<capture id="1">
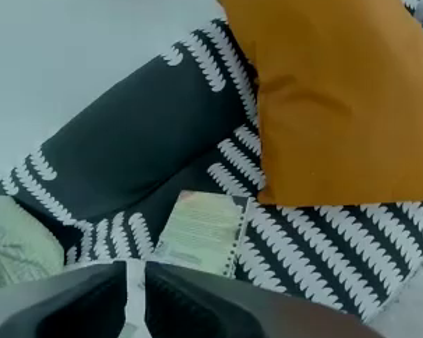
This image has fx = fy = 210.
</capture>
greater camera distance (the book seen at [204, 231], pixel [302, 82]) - The book seen at [204, 231]
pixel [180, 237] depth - 45.3 cm
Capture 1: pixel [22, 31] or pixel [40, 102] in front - Pixel [22, 31]
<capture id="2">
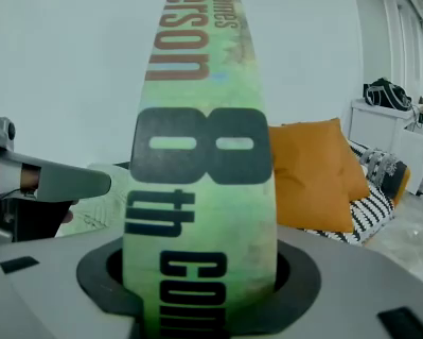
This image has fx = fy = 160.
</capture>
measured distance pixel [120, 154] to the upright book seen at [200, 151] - 88.8 cm
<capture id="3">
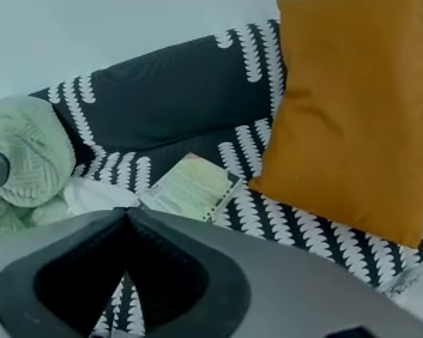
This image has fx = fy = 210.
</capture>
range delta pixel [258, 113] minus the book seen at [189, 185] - 16.8 cm
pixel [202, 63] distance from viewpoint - 59.6 cm
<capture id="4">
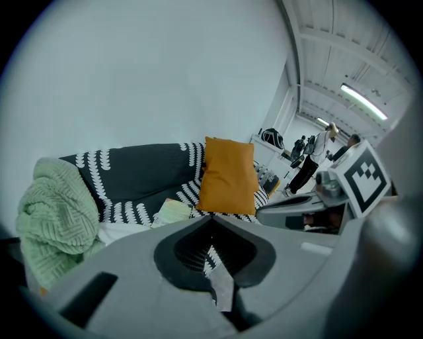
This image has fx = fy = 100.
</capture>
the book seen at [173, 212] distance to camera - 48.3 cm
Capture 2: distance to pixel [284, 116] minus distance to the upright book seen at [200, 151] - 91.8 cm
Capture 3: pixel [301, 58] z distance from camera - 45.5 cm
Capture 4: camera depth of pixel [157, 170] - 57.1 cm
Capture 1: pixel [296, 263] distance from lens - 41.1 cm
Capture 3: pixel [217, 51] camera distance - 58.4 cm
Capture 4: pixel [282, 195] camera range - 174.3 cm
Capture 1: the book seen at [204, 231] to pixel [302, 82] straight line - 33.9 cm
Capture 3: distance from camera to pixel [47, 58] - 48.7 cm
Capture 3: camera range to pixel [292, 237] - 51.9 cm
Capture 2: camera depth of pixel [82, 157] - 74.3 cm
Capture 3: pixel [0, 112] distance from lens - 46.0 cm
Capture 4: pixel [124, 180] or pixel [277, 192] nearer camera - Pixel [124, 180]
